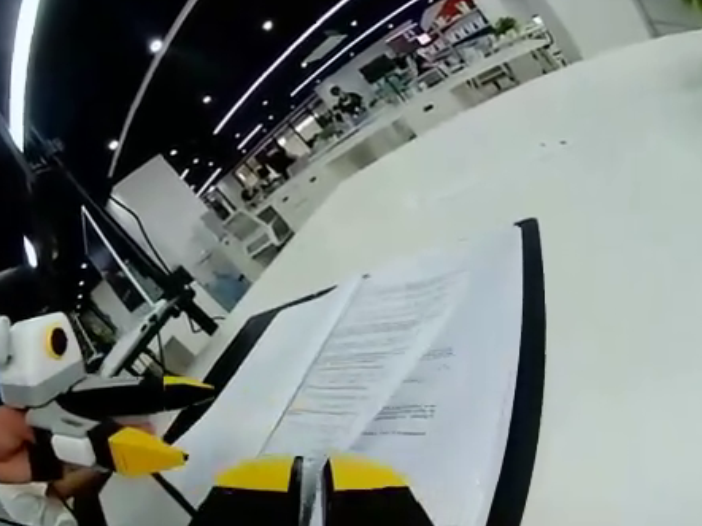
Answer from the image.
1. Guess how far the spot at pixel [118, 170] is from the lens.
397.8cm
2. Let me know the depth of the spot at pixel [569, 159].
31.1cm
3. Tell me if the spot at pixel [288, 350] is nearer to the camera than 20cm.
No
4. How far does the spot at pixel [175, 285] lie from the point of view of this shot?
68.0cm
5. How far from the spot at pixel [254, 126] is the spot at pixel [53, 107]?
368.6cm
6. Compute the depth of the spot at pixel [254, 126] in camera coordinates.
540.0cm
